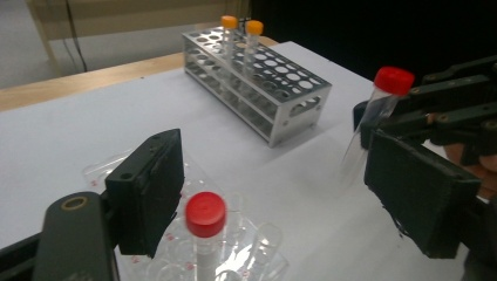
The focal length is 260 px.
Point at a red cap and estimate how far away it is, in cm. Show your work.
Pixel: (205, 206)
Opposite edges: (205, 192), (205, 237)
Size in the image = 237 - 192 = 45 px
Real size: about 2.2 cm
Distance from the camera = focal length * real size / size in the image = 260 * 2.2 / 45 = 12.7 cm
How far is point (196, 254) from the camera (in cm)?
15.2
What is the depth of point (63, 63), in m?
1.553
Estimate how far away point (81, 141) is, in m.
0.319
